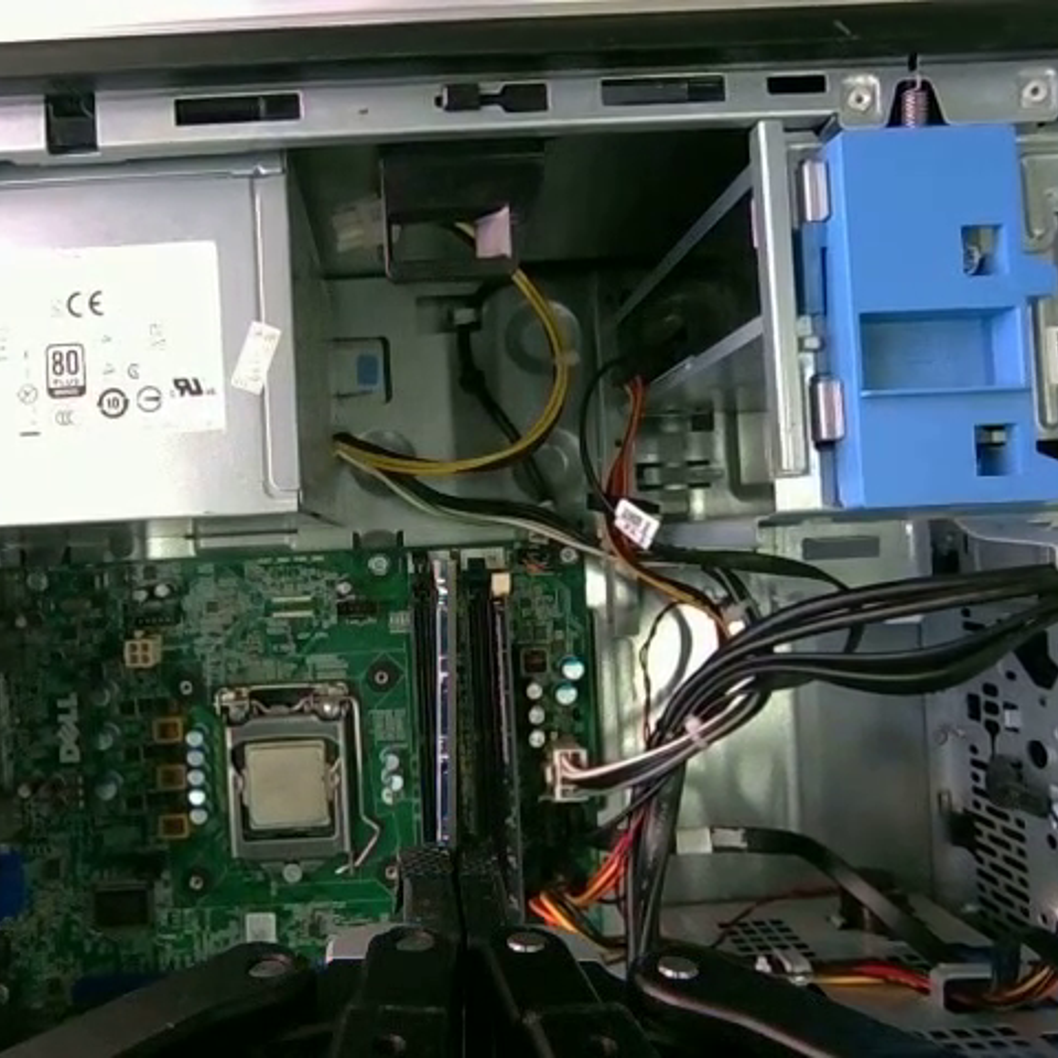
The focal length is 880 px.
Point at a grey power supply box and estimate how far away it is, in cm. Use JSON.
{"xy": [58, 347], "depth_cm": 19.5}
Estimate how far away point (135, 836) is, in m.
0.333
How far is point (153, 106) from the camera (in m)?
0.186
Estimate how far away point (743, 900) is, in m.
0.342
